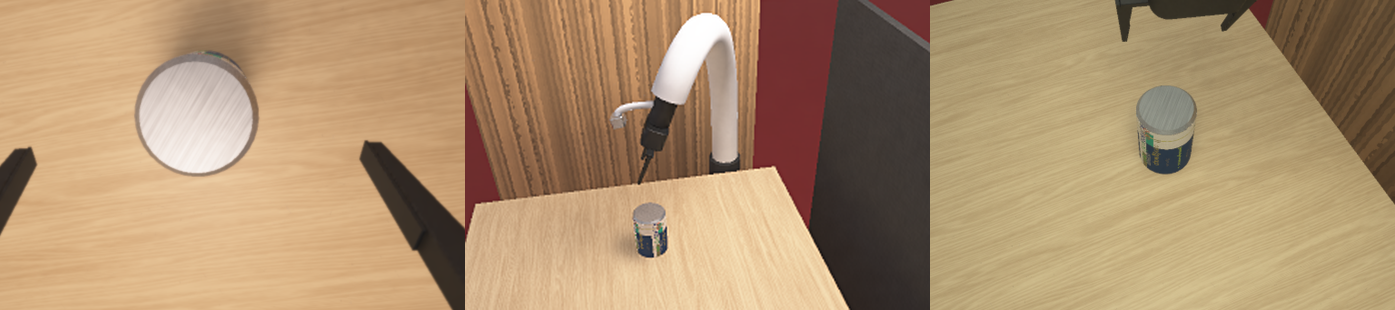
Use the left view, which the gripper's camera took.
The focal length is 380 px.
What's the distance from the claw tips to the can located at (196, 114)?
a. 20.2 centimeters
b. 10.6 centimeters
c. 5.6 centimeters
b.
